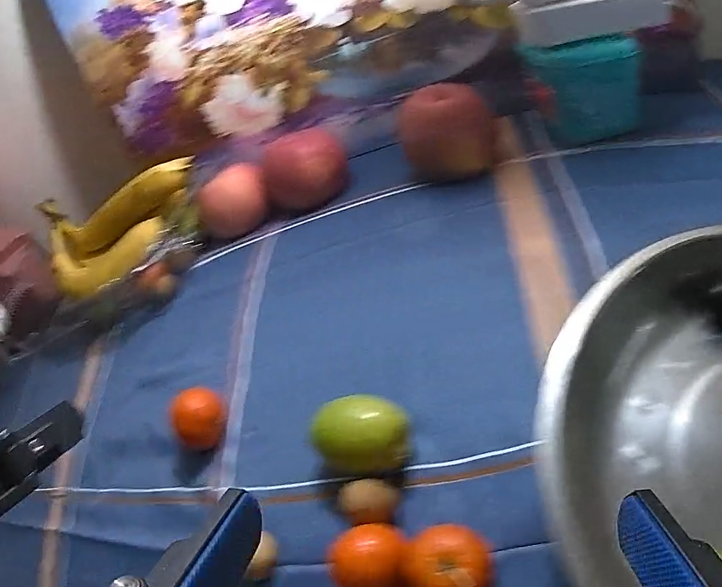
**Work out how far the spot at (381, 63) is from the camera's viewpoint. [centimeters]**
36.1 centimetres.

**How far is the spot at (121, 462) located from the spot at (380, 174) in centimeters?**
32.0 centimetres.

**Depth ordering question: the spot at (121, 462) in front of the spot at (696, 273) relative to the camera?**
Nope.

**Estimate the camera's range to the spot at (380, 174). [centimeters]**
38.1 centimetres.

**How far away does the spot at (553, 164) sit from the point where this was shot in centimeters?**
29.8 centimetres.

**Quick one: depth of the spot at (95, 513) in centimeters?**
27.8 centimetres.

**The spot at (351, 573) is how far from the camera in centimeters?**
15.4 centimetres.

